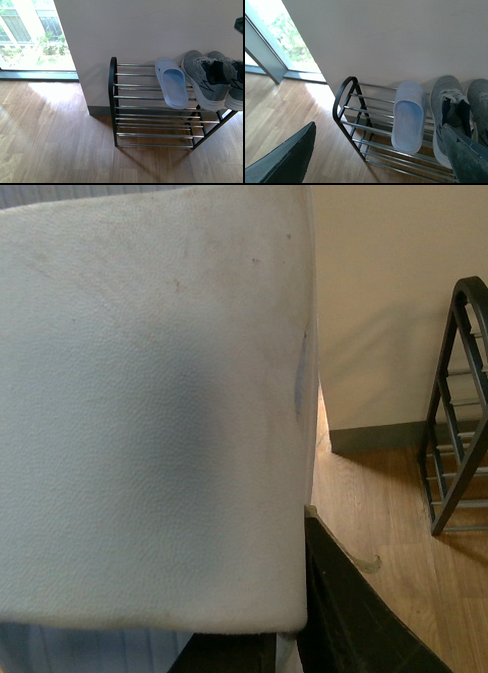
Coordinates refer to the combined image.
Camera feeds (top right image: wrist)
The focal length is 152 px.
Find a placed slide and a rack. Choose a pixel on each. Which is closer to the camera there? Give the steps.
Placed slide: pixel (408, 116), depth ≈ 45.0 cm
Rack: pixel (344, 104), depth ≈ 53.6 cm
Depths: 45.0 < 53.6
Closer: placed slide
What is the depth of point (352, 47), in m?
0.483
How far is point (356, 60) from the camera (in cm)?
52.1
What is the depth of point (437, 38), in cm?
37.7
